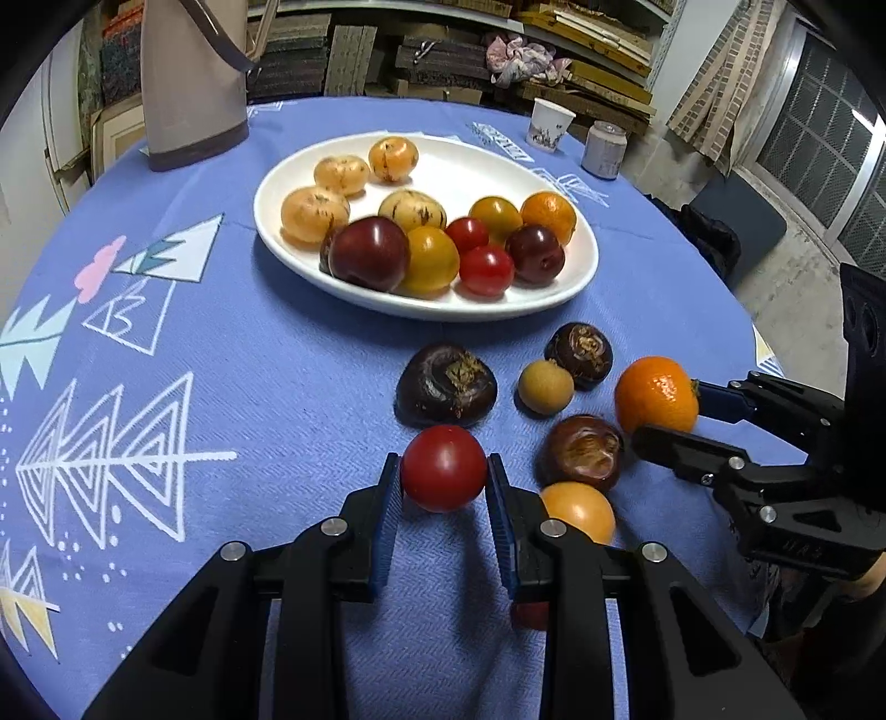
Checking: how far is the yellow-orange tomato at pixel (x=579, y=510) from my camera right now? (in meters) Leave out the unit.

0.116

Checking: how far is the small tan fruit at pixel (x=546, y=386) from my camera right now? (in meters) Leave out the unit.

0.162

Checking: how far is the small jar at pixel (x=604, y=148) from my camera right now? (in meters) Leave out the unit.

0.397

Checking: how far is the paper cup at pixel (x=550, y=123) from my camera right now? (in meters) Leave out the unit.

0.413

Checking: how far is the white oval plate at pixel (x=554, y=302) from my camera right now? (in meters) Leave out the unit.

0.174

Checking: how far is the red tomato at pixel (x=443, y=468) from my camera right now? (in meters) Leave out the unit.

0.107

